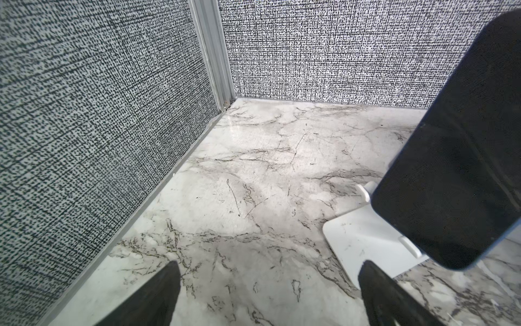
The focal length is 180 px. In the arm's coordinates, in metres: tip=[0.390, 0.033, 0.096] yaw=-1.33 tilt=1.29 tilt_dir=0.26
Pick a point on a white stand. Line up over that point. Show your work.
White stand: at (362, 238)
Going straight down, the gripper lands at: (274, 314)
Gap right in the picture ≈ 0.093 m
Gap up in the picture ≈ 0.055 m
Picture right, in the arm's axes = (cos(yaw), sin(yaw)) = (cos(-1.33), sin(-1.33)) = (0.238, -0.971)
Picture up, in the arm's axes = (-sin(yaw), cos(yaw)) = (0.971, 0.238)
Move = gap right × picture right + gap up × picture up = 0.093 × (0.238, -0.971) + 0.055 × (0.971, 0.238) = (0.076, -0.077) m
New position = tip + move = (0.390, 0.033) + (0.076, -0.077) = (0.466, -0.044) m
Length of the move = √(0.076² + (-0.077)²) = 0.108 m
Lined up already (within 0.02 m)? 0.108 ≥ 0.02, so no
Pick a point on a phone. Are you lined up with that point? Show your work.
Phone: at (447, 194)
Going straight down, the gripper lands at: (274, 314)
Gap right in the picture ≈ 0.123 m
Gap up in the picture ≈ 0.043 m
Picture right, in the arm's axes = (cos(yaw), sin(yaw)) = (cos(-1.33), sin(-1.33)) = (0.238, -0.971)
Picture up, in the arm's axes = (-sin(yaw), cos(yaw)) = (0.971, 0.238)
Move = gap right × picture right + gap up × picture up = 0.123 × (0.238, -0.971) + 0.043 × (0.971, 0.238) = (0.071, -0.109) m
New position = tip + move = (0.390, 0.033) + (0.071, -0.109) = (0.461, -0.076) m
Length of the move = √(0.071² + (-0.109)²) = 0.130 m
Lined up (within 0.02 m)? 0.130 ≥ 0.02, so no
